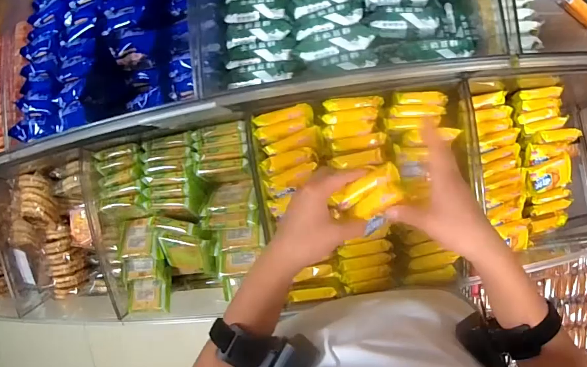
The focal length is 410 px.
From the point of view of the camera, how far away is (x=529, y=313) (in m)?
0.311

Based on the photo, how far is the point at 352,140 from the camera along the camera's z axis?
0.527m

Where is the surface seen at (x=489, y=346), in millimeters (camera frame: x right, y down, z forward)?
(191, 172, 358)

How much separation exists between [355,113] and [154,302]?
0.433 meters

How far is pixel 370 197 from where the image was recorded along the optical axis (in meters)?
0.405

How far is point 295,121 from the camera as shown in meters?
0.538

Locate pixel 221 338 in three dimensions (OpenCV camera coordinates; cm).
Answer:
(-7.0, 13.3, 33.9)

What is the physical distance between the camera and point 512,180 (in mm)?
535

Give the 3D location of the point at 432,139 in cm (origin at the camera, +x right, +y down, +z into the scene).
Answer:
(13.2, -4.2, 37.3)

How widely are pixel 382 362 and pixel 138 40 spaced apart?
1.370ft

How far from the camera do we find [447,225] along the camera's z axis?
0.350m

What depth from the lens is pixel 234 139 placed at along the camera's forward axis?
1.892ft

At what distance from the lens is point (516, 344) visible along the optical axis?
323 mm

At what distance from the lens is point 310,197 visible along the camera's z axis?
378 millimetres
